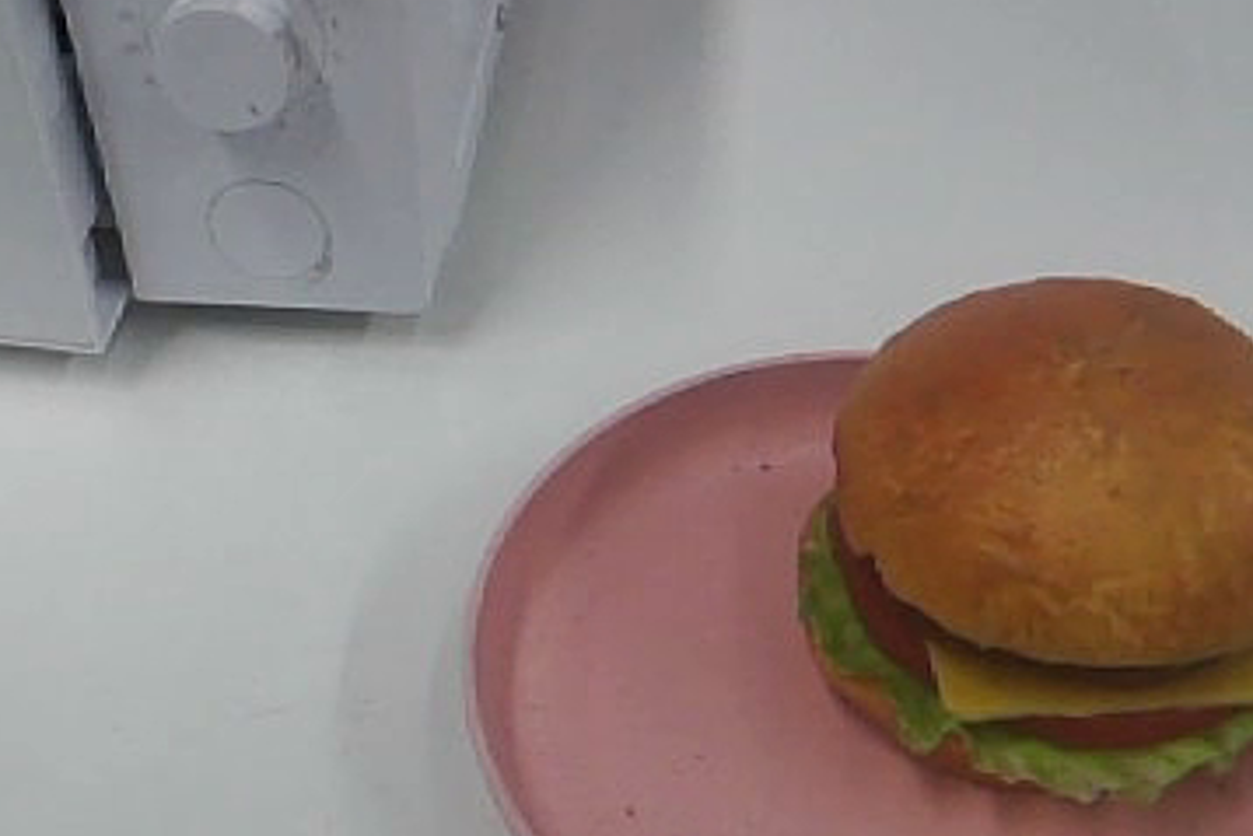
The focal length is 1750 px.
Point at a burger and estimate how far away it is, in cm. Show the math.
Location: (1072, 529)
Endpoints: (1041, 789), (1088, 280)
Size in pixels = √((1088 − 1041)² + (789 − 280)²) = 511 px
Real size ≈ 11.5 cm
Depth = focal length × real size ÷ size in pixels = 1750 × 11.5 ÷ 511 = 39.4 cm
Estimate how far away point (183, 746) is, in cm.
44.5
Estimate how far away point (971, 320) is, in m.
0.399
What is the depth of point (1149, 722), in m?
0.391
